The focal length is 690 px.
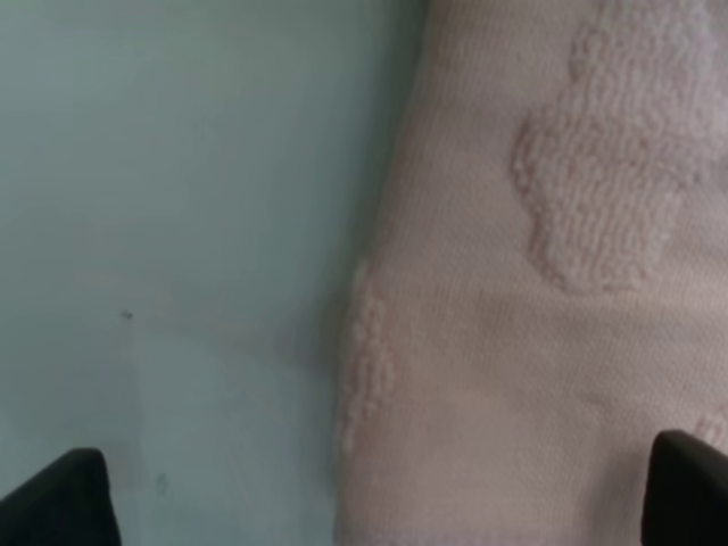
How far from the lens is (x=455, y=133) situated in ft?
0.359

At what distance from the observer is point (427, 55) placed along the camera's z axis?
0.108 meters

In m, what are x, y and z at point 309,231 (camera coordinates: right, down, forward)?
(-0.010, -0.008, 0.119)

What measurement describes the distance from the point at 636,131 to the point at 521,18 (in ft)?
0.085

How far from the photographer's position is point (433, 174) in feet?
0.365

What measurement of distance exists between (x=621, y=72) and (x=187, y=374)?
0.291ft

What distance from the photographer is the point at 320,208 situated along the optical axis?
118 mm

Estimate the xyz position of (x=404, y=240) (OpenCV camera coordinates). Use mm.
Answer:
(6, -6, 114)

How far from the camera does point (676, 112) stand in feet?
0.368

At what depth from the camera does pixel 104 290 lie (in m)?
0.119

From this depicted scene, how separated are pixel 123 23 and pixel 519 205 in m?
0.068

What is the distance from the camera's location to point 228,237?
118mm

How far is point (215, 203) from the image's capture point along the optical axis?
116 millimetres

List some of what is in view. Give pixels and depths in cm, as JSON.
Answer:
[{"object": "pink towel", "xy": [546, 286], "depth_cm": 11.8}]

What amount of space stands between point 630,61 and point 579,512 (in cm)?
7.9
